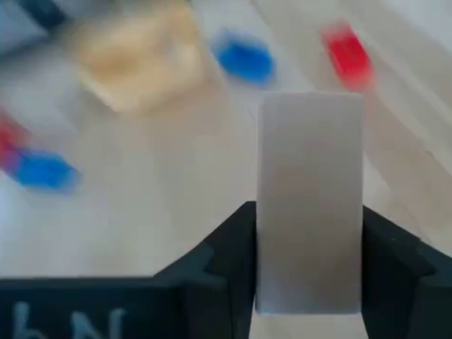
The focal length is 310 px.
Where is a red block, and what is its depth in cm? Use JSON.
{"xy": [347, 55], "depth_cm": 32.5}
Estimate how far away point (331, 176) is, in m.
0.08
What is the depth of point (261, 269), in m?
0.08
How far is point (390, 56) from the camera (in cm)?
33.7
